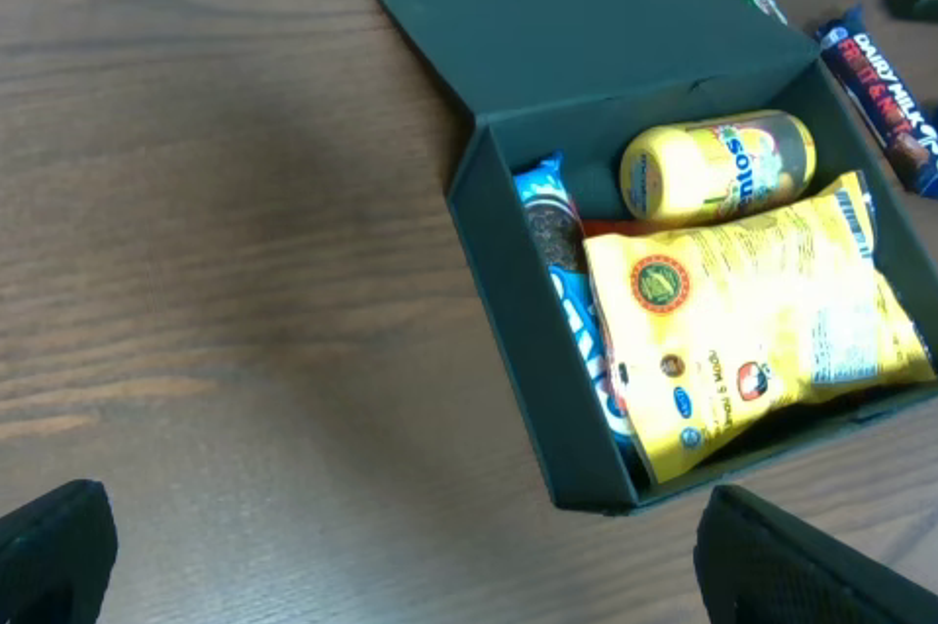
Given the gripper's current pointing direction, how far ahead of the fingertips is the box at column 584, row 44? (in inches)
about 11.6 in
For alignment with the box at column 584, row 44, would you move the gripper left or right?
right
Give the up/down error between the gripper's forward axis and the box at column 584, row 44, measured in the wrist camera view. (in inches)
up by 1.6 in
